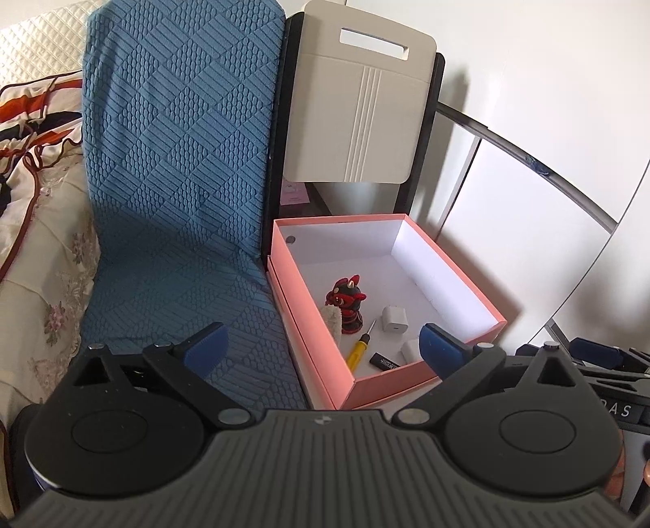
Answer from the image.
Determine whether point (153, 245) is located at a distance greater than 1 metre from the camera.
nope
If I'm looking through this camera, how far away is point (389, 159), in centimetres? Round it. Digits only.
62
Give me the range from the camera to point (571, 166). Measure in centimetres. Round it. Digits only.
40
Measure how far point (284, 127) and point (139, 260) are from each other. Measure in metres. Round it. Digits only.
0.40
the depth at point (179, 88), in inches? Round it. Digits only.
16
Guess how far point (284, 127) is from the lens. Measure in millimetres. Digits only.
480
